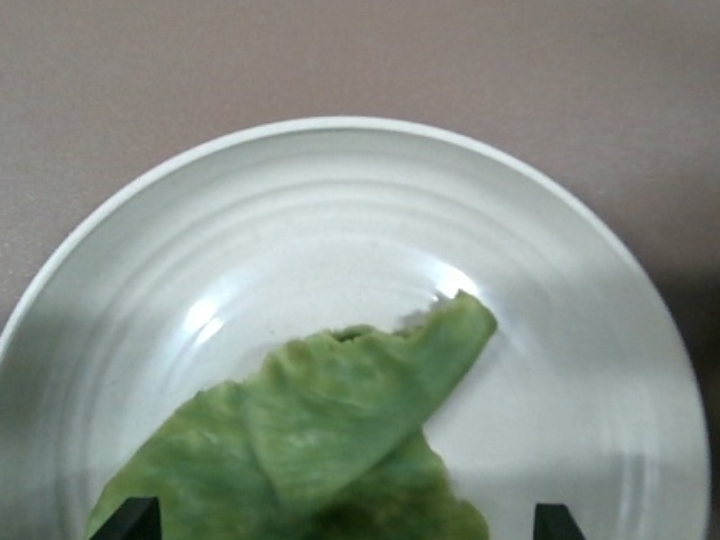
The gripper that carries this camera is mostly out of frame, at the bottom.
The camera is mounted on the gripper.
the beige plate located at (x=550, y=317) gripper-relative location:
right by 2.2 inches, up by 2.1 inches and forward by 0.8 inches
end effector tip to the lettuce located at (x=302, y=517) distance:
0.7 inches
